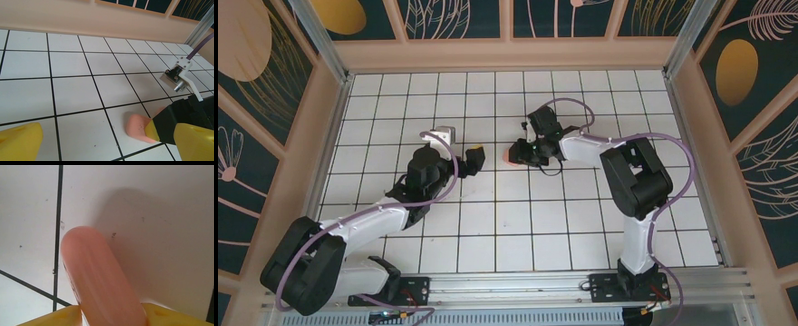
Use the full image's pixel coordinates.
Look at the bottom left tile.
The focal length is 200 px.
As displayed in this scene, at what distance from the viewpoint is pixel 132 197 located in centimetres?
10.2

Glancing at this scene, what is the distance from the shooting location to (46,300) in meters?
0.152

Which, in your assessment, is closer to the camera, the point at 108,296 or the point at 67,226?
the point at 108,296

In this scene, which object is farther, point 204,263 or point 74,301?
point 74,301

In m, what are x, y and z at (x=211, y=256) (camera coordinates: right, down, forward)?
(0.046, 0.005, 0.086)

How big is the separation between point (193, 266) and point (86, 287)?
5.0 cm

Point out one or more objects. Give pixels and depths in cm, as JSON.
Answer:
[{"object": "charging case", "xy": [101, 285], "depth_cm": 8.5}]

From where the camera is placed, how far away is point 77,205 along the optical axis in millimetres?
122

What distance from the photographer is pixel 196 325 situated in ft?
0.224

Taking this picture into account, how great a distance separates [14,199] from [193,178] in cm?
13.2

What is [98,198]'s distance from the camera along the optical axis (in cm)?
11.3

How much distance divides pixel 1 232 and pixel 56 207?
7.4 cm

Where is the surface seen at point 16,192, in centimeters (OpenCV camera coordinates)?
(-7.2, -4.2, 15.4)

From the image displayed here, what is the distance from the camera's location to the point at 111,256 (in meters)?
0.095

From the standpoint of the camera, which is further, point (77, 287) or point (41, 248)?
point (41, 248)

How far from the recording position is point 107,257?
0.302ft

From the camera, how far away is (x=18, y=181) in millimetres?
150
